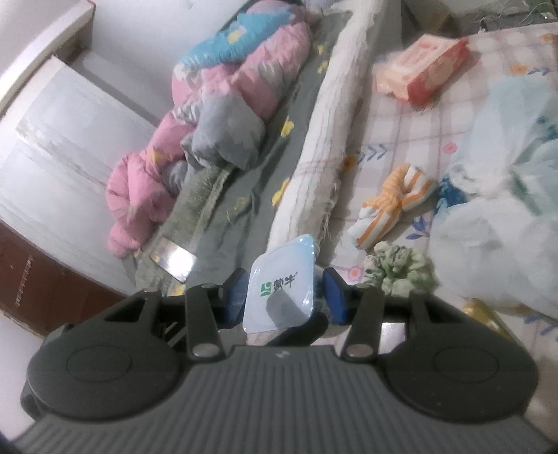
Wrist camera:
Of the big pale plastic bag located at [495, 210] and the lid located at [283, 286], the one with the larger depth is the big pale plastic bag.
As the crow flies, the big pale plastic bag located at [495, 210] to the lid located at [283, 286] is 17.1 centimetres.
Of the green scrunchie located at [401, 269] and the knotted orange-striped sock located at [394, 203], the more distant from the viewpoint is the knotted orange-striped sock.
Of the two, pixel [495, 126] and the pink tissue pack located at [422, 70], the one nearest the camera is pixel [495, 126].
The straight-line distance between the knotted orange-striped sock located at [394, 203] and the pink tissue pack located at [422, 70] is 25.5 centimetres.
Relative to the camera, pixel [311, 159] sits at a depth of 43.0 centimetres.
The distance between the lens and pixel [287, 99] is 76.3 centimetres.
